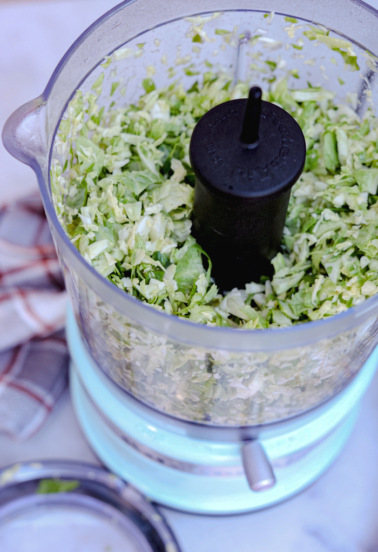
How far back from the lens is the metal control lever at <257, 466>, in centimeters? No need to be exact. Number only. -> 50
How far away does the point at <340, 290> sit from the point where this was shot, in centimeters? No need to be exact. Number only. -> 51
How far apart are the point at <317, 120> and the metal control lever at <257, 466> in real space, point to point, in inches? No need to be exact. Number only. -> 10
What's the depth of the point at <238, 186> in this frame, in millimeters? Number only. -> 465
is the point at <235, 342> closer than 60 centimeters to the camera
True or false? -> true
